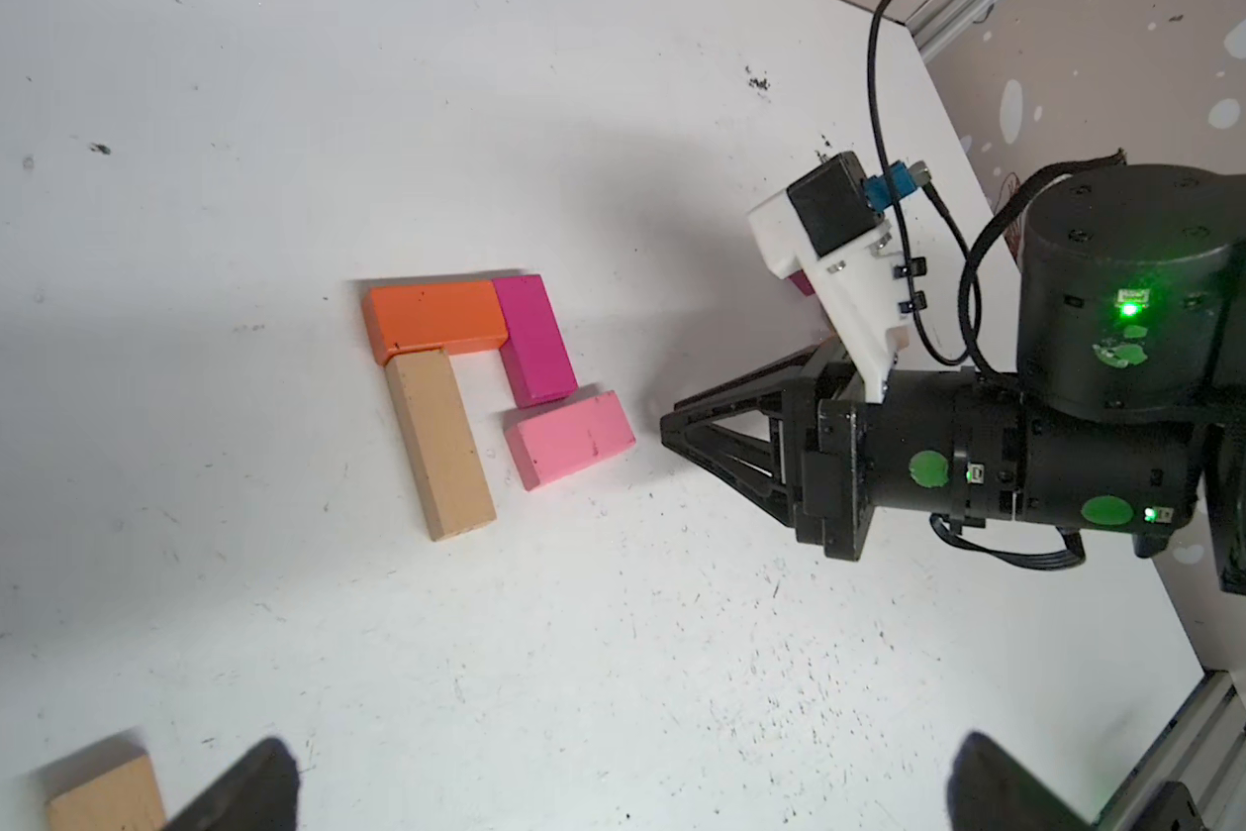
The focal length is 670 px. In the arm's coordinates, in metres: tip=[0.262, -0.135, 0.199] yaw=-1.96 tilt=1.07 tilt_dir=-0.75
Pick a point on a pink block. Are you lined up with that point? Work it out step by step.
Pink block: pixel (560, 442)
Spot straight below the gripper: (334, 770)
Error right in the image ≈ 0.074 m
Error up in the image ≈ 0.126 m
Image right, in the arm's axes = (cos(yaw), sin(yaw)) = (cos(-1.96), sin(-1.96)) = (-0.379, -0.925)
Image up, in the arm's axes = (-sin(yaw), cos(yaw)) = (0.925, -0.379)
Move = error right · image right + error up · image up = 0.074 · (-0.379, -0.925) + 0.126 · (0.925, -0.379) = (0.089, -0.116) m
Goal = tip + move = (0.262, -0.135) + (0.089, -0.116) = (0.351, -0.251) m
Length of the move = √(0.089² + (-0.116)²) = 0.146 m
Lined up (within 0.02 m)? 0.146 ≥ 0.02, so no
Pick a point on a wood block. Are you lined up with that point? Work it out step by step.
Wood block: pixel (455, 495)
Spot straight below the gripper: (334, 770)
Error right in the image ≈ 0.027 m
Error up in the image ≈ 0.094 m
Image right, in the arm's axes = (cos(yaw), sin(yaw)) = (cos(-1.96), sin(-1.96)) = (-0.379, -0.925)
Image up, in the arm's axes = (-sin(yaw), cos(yaw)) = (0.925, -0.379)
Move = error right · image right + error up · image up = 0.027 · (-0.379, -0.925) + 0.094 · (0.925, -0.379) = (0.077, -0.061) m
Goal = tip + move = (0.262, -0.135) + (0.077, -0.061) = (0.339, -0.196) m
Length of the move = √(0.077² + (-0.061)²) = 0.098 m
Lined up (within 0.02 m)? 0.098 ≥ 0.02, so no
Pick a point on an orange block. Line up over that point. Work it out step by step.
Orange block: pixel (448, 318)
Spot straight below the gripper: (334, 770)
Error right in the image ≈ 0.014 m
Error up in the image ≈ 0.170 m
Image right, in the arm's axes = (cos(yaw), sin(yaw)) = (cos(-1.96), sin(-1.96)) = (-0.379, -0.925)
Image up, in the arm's axes = (-sin(yaw), cos(yaw)) = (0.925, -0.379)
Move = error right · image right + error up · image up = 0.014 · (-0.379, -0.925) + 0.170 · (0.925, -0.379) = (0.152, -0.077) m
Goal = tip + move = (0.262, -0.135) + (0.152, -0.077) = (0.414, -0.212) m
Length of the move = √(0.152² + (-0.077)²) = 0.170 m
Lined up before the move (within 0.02 m)? 0.170 ≥ 0.02, so no
